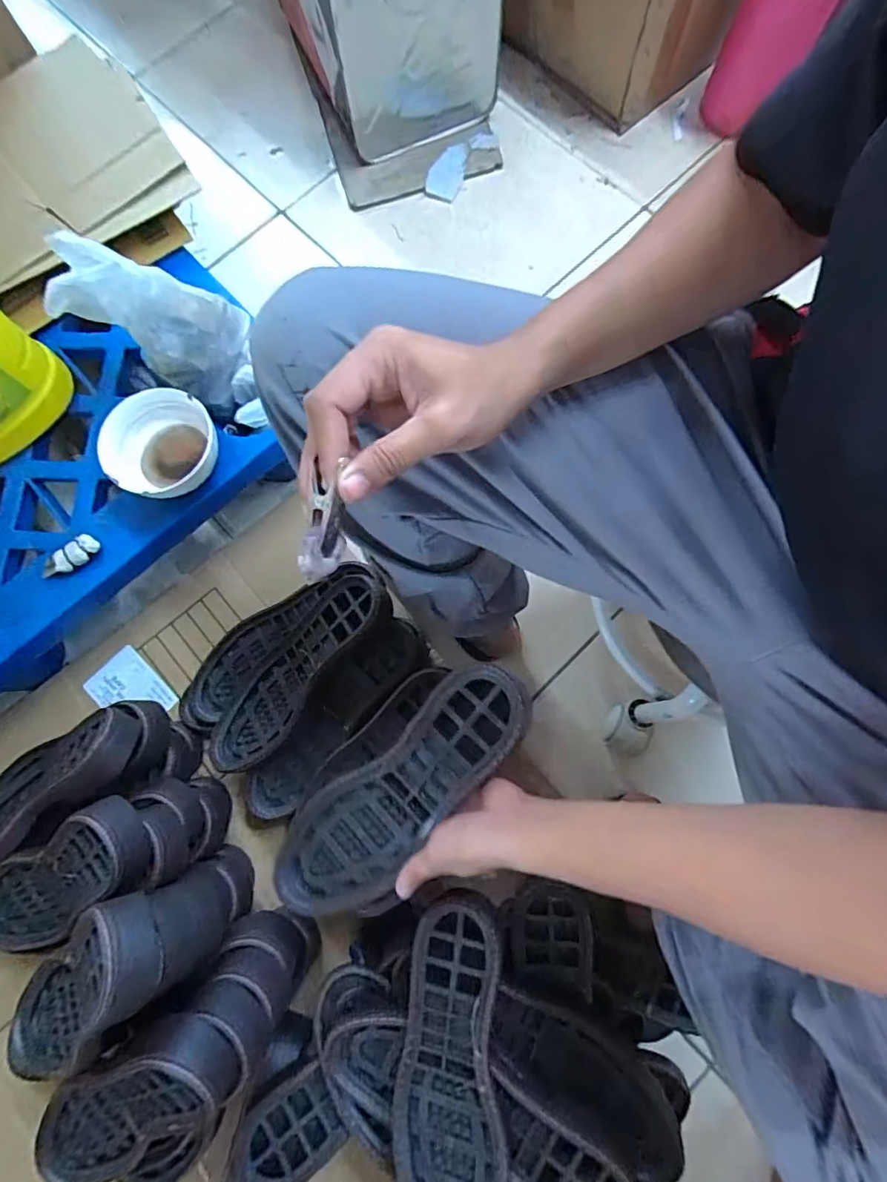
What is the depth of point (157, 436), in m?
0.542
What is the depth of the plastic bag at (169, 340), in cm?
55.6
